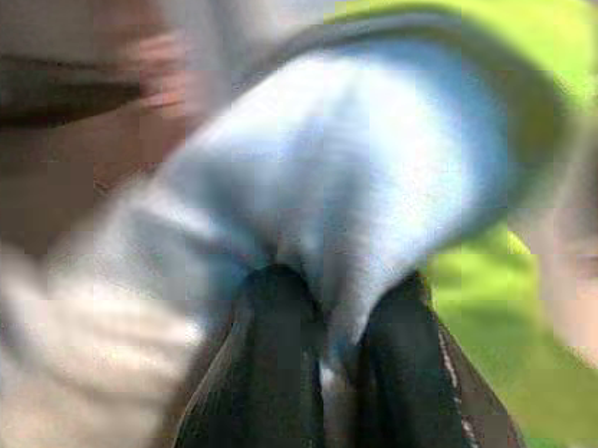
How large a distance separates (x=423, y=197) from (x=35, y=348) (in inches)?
2.89

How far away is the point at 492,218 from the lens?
9.2cm

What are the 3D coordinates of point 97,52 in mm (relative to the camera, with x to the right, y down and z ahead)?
(-304, -258, 872)

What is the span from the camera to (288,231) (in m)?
0.086

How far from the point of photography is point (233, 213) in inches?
3.65

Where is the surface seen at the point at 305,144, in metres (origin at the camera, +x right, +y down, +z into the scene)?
(0.001, -0.012, 0.088)

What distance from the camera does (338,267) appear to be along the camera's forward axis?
79 mm

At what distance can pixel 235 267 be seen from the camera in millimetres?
93

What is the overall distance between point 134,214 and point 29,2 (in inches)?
33.96

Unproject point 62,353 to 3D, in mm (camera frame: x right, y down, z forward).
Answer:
(-42, 23, 102)

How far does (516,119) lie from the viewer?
0.086 m

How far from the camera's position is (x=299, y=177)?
86 millimetres

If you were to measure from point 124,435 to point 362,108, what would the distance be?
68 mm

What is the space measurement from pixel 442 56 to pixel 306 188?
0.093 ft

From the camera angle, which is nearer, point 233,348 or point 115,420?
point 233,348

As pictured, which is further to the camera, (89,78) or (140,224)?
(89,78)

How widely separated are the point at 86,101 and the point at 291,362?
0.893 m

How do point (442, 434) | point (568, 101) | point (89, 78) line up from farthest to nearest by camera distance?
point (89, 78)
point (568, 101)
point (442, 434)

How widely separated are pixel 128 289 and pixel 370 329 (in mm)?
48

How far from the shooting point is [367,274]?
0.076 m

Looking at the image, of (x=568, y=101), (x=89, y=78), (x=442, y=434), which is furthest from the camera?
(x=89, y=78)

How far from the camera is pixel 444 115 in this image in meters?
0.086
